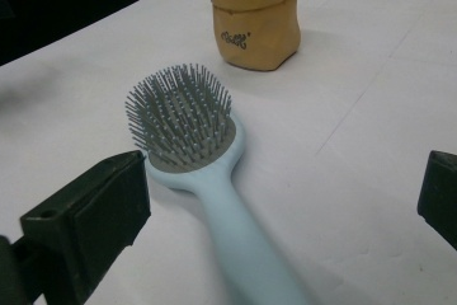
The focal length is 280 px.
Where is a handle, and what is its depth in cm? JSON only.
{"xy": [260, 281], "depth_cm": 13.1}
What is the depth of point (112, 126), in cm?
25.1
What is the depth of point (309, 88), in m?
0.24
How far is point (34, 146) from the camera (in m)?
0.25
